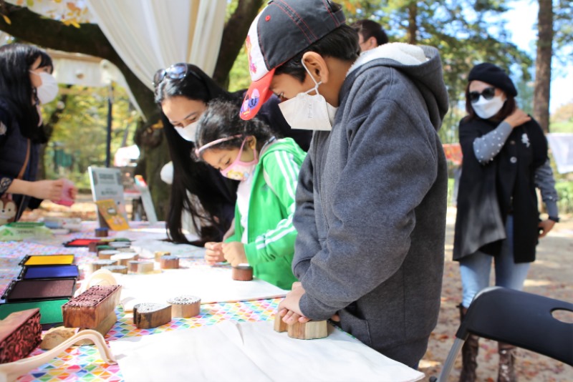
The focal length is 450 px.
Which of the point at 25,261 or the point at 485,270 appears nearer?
the point at 25,261

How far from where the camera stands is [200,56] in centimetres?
396

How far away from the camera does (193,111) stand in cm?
231

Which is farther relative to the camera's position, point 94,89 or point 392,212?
point 94,89

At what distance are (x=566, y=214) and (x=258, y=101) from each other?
47.1ft

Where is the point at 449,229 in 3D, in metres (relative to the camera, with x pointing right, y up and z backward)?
(4.02, -0.95, -11.09)

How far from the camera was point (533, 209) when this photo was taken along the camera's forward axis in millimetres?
2629

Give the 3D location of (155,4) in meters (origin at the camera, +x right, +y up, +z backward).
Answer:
(-1.05, 1.50, -3.62)

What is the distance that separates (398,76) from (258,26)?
381 mm

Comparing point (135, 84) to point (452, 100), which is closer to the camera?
point (135, 84)

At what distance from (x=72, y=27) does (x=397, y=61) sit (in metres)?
4.67

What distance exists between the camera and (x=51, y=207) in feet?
49.2

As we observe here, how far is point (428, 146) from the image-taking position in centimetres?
93

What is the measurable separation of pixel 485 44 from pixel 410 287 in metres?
12.2

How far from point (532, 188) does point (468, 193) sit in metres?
0.39

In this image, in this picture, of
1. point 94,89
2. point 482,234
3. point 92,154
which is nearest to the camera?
point 482,234

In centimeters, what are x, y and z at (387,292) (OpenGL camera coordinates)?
(23, -23, -103)

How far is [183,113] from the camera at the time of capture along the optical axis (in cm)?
229

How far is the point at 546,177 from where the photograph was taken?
2.85 meters

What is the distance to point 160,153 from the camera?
4926 mm

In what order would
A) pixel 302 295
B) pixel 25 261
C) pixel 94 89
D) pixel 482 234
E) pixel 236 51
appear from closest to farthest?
pixel 302 295, pixel 25 261, pixel 482 234, pixel 236 51, pixel 94 89

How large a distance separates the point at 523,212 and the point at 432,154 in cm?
201

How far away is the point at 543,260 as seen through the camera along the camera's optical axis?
25.0 ft
